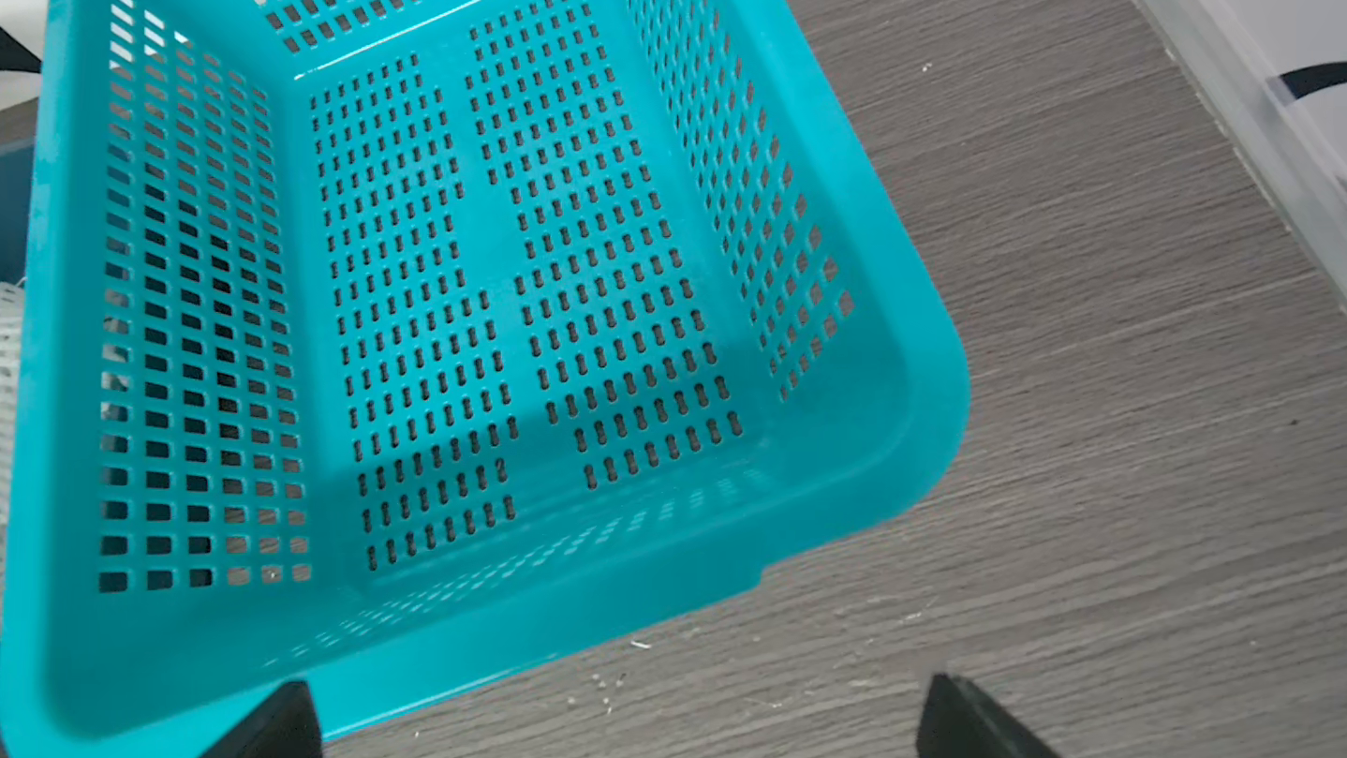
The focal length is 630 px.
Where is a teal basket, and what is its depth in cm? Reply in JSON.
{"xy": [489, 333], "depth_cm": 29.2}
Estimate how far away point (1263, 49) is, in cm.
30.8
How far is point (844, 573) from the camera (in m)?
0.23
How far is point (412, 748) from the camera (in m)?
0.24
